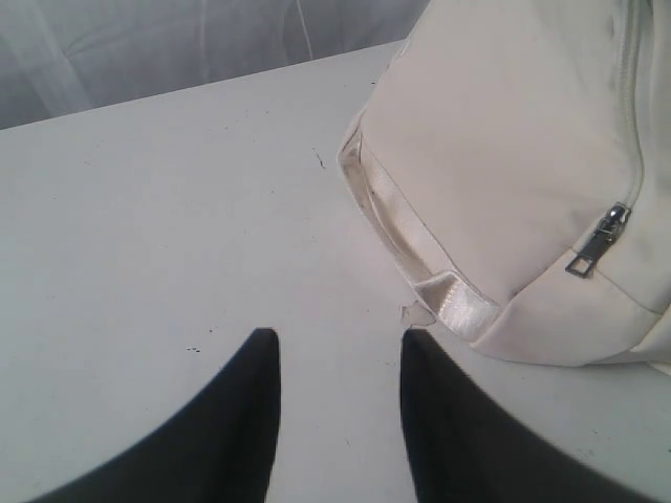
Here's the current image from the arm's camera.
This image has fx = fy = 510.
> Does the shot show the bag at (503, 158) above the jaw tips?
Yes.
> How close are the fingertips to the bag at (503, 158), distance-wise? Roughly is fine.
Roughly 20 centimeters.
